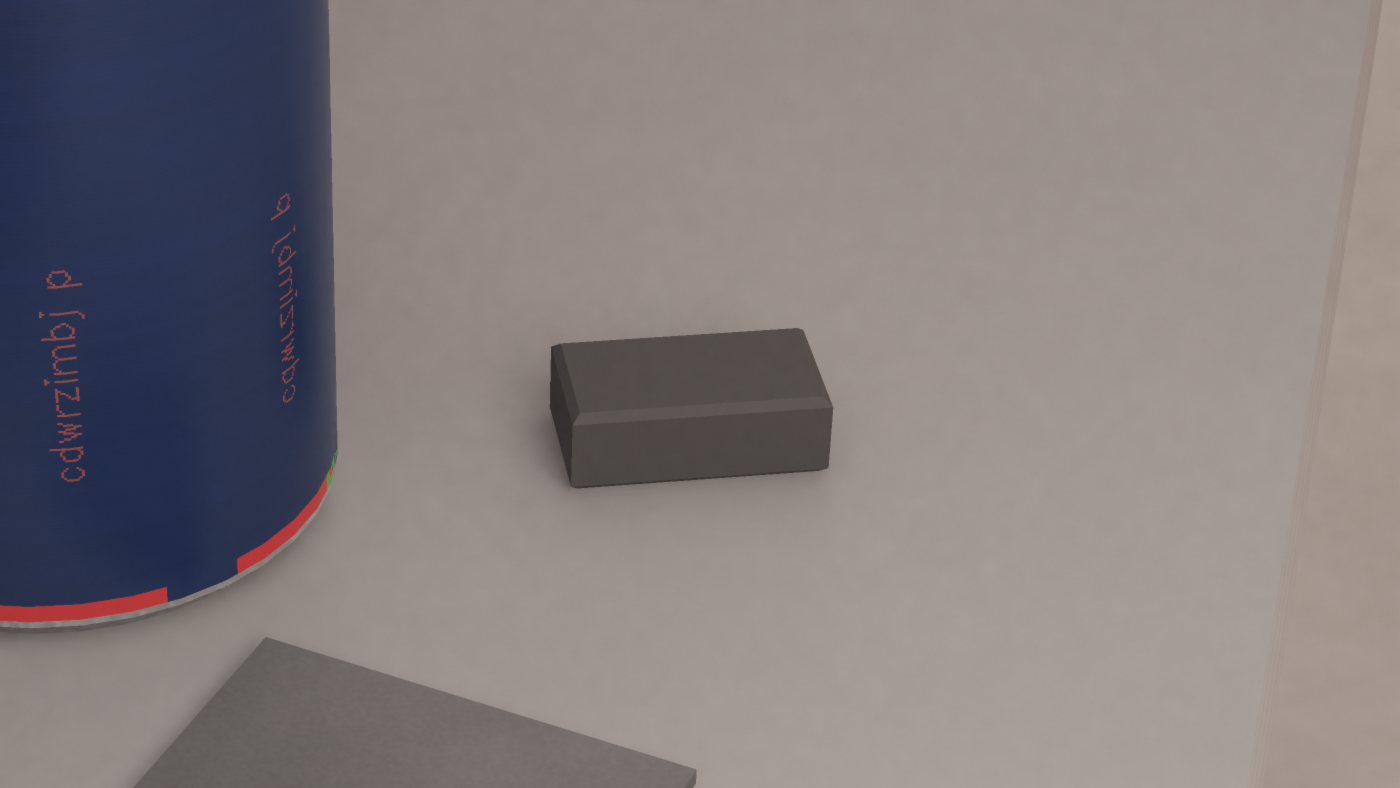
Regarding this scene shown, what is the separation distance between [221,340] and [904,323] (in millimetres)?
124

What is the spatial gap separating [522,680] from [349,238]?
109 mm

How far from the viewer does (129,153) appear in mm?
389

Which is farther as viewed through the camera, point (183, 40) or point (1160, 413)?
point (1160, 413)

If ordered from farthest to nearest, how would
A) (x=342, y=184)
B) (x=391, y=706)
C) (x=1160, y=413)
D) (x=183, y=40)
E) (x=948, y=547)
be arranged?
(x=342, y=184)
(x=1160, y=413)
(x=948, y=547)
(x=391, y=706)
(x=183, y=40)

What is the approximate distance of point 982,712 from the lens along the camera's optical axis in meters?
0.42

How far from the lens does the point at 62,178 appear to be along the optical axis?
38.8 cm

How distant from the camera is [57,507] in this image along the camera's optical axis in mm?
413

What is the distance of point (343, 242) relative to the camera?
510 mm

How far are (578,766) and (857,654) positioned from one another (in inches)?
1.73

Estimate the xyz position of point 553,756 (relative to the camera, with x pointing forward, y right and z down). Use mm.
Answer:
(409, -18, 44)

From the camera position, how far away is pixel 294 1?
1.313 ft

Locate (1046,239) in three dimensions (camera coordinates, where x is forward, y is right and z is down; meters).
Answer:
(0.520, 0.053, -0.024)

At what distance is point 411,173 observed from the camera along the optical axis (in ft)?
1.73

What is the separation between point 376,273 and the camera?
1.651 ft

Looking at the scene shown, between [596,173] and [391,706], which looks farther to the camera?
[596,173]

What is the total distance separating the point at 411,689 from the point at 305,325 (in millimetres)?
48

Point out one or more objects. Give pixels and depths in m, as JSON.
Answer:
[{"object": "block", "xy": [689, 407], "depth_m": 0.455}]
